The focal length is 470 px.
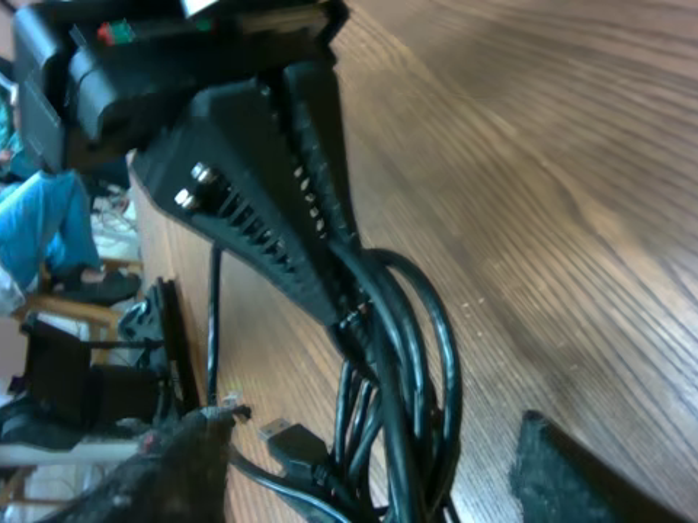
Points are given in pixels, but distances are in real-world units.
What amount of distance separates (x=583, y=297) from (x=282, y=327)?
24.7 cm

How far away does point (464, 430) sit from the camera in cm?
26.2

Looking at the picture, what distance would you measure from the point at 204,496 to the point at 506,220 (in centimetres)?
24.0

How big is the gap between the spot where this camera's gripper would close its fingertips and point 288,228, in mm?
68

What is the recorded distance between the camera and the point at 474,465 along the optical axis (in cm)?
25.3

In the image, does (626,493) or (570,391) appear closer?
(626,493)

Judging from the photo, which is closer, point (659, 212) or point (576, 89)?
point (659, 212)

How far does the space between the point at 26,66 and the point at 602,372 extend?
246 millimetres

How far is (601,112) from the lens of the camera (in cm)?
25.2

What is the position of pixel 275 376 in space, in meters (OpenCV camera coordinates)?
(-0.060, 0.095, 0.394)

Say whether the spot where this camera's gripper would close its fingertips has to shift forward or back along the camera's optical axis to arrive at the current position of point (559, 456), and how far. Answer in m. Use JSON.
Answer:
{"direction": "back", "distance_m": 0.025}

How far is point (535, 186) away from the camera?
269 mm

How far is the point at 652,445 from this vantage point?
197 millimetres

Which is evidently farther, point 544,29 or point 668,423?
point 544,29

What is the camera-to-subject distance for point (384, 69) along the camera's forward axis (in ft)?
1.31

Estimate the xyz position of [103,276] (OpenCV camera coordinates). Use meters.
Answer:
(-1.009, 0.063, 2.007)

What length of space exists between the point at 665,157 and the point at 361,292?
0.586 feet

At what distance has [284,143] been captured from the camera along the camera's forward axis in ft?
0.45

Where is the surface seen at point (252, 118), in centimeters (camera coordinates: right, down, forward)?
(-2.6, -3.9, 13.1)

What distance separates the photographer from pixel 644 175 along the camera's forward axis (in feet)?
0.75

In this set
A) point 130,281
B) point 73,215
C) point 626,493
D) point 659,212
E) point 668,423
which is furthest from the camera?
point 130,281

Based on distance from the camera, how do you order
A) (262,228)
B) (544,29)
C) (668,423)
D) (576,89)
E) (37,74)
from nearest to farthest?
(37,74)
(262,228)
(668,423)
(576,89)
(544,29)

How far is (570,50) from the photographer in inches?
10.86

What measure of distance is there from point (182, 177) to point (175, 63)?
4.0 cm

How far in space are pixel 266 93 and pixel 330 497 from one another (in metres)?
0.13

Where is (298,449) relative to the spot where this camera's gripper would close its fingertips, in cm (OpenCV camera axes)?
(-2.3, 3.2, 7.4)

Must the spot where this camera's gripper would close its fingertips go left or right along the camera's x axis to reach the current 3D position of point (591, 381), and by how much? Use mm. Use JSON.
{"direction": "right", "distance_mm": 112}
